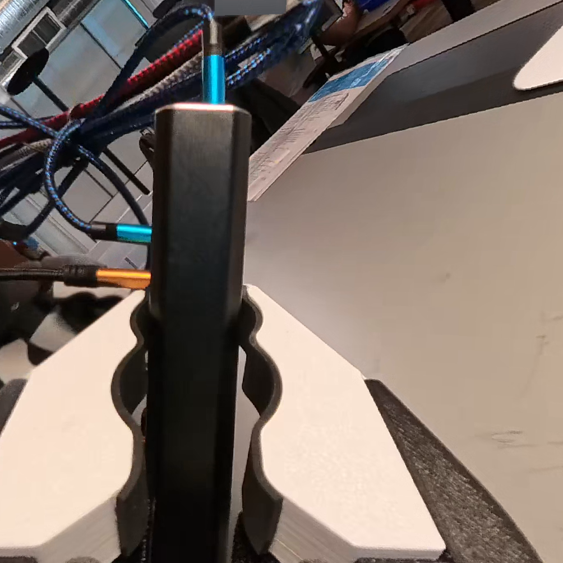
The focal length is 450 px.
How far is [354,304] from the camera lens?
0.31 metres

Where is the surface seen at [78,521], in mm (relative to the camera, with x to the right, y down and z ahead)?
(-30, 35, 58)

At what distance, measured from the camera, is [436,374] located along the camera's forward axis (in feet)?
0.74

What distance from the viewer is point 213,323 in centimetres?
11.5

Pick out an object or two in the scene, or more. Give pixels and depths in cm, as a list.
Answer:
- orange plug (124,276): 15.1 cm
- long black USB hub (196,314): 11.4 cm

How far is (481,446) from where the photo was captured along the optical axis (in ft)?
0.61

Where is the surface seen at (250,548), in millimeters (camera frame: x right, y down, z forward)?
(-16, 124, 198)

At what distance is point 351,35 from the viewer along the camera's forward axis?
93.04 inches

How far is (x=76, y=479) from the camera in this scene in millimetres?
65

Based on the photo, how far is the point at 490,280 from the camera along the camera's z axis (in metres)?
0.25

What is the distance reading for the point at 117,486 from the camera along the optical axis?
65 millimetres
